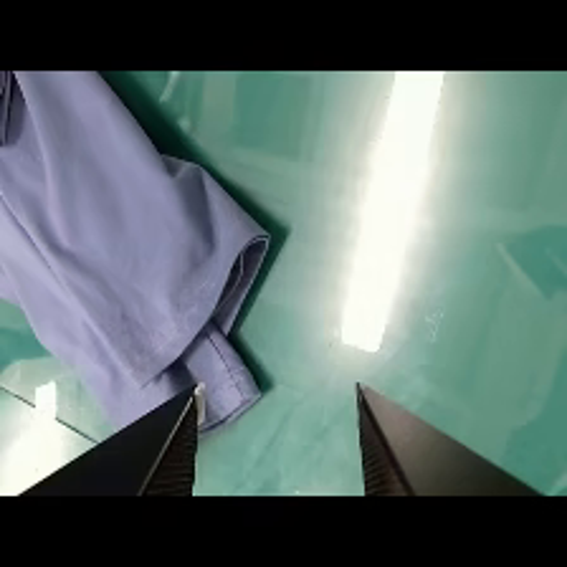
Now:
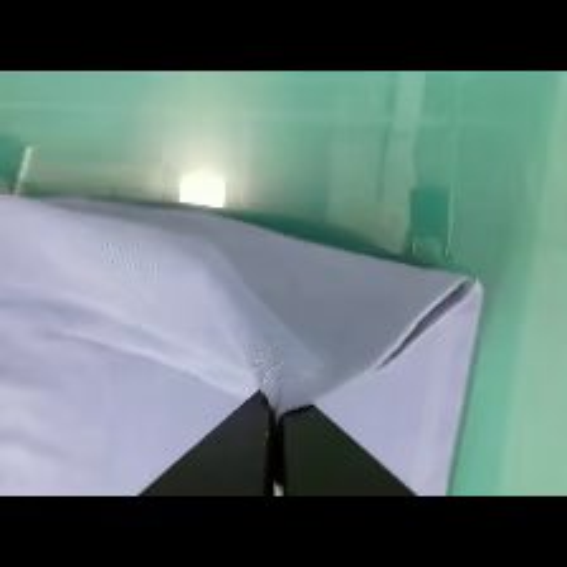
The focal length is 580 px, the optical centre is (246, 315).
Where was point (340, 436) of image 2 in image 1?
on the gripper
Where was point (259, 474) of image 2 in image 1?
on the gripper
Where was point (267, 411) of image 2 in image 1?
on the gripper
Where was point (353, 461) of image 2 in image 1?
on the gripper
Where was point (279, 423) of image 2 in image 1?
on the gripper
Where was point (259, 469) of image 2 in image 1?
on the gripper
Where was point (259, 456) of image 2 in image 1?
on the gripper
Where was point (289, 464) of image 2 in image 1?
on the gripper
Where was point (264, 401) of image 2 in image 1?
on the gripper
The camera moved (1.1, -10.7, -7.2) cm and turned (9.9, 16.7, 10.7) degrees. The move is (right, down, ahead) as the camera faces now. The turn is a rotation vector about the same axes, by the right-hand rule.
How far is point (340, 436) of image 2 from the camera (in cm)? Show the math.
In image 1: it moves with the camera, so can't triangulate
Depth ≈ 13.2 cm
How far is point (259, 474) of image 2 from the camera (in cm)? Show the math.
In image 1: it moves with the camera, so can't triangulate
Depth ≈ 11.3 cm
